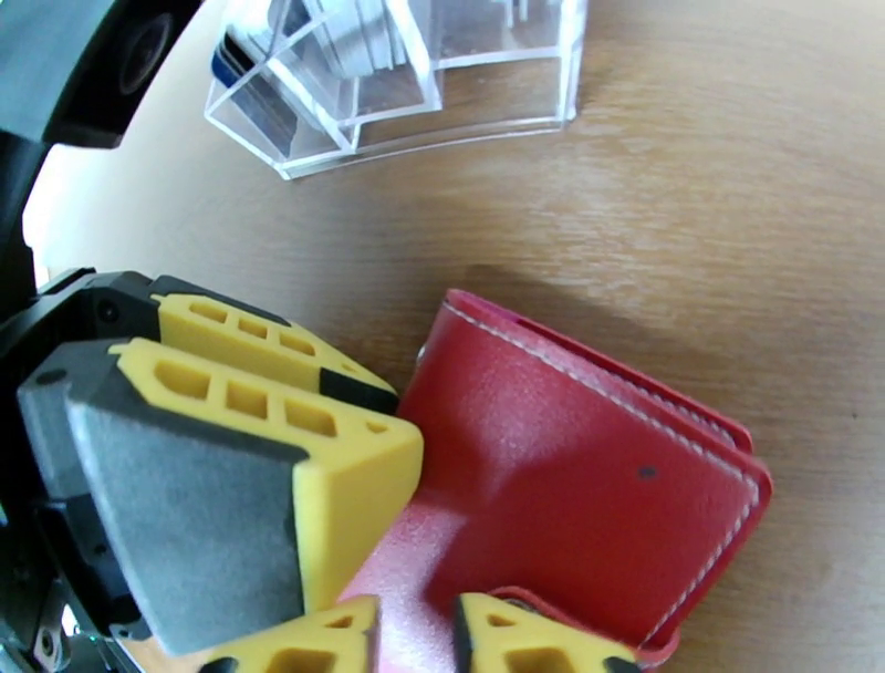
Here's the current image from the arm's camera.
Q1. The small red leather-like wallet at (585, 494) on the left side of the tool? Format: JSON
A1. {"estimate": false}

